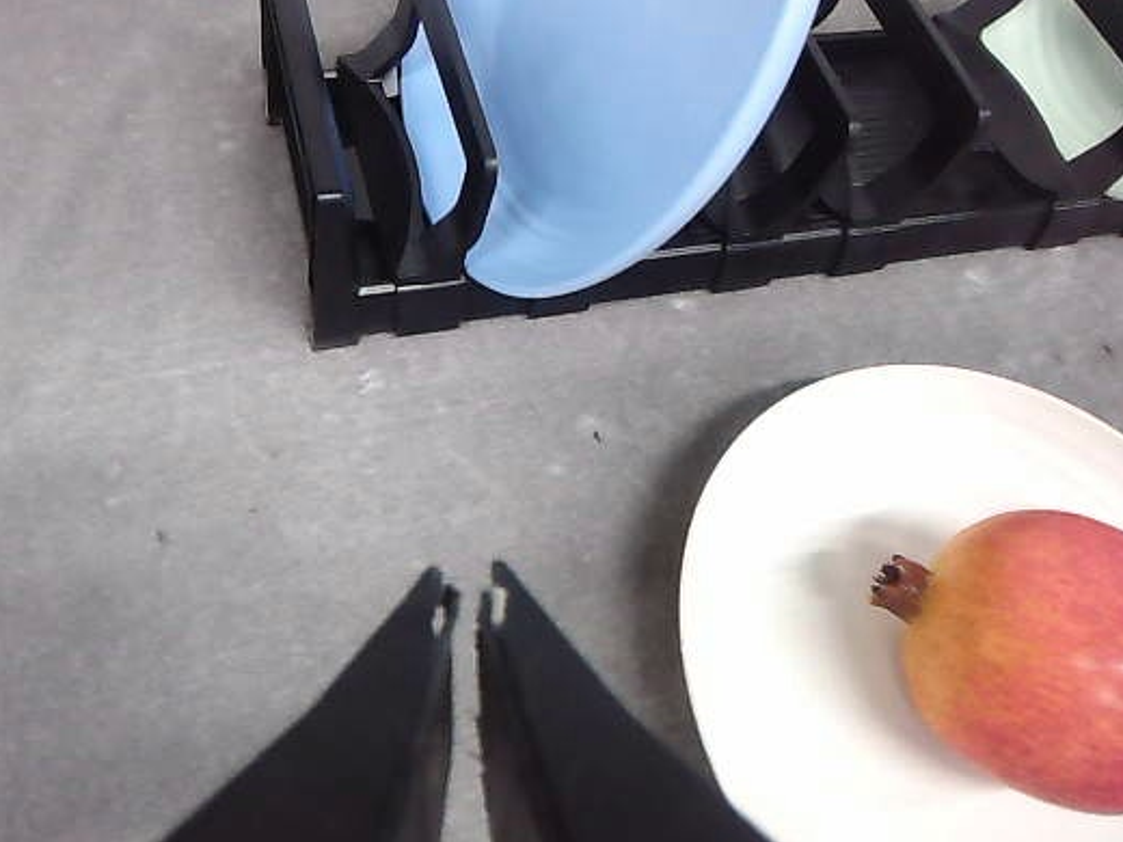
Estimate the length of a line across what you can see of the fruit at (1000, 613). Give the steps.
True span ≈ 6.8 cm
Opposite edges: (1000, 517), (1000, 778)
Apparent span = 778 - 517 = 261 px
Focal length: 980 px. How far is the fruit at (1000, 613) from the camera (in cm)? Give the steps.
Distance from the camera = focal length * true span / apparent span = 980 * 6.8 / 261 = 25.5 cm
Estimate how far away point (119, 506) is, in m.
0.305
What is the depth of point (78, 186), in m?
0.367
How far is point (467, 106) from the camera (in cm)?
30.8
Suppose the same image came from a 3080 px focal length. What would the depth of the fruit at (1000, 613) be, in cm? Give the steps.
Distance from the camera = focal length * true span / apparent span = 3080 * 6.8 / 261 = 80.2 cm
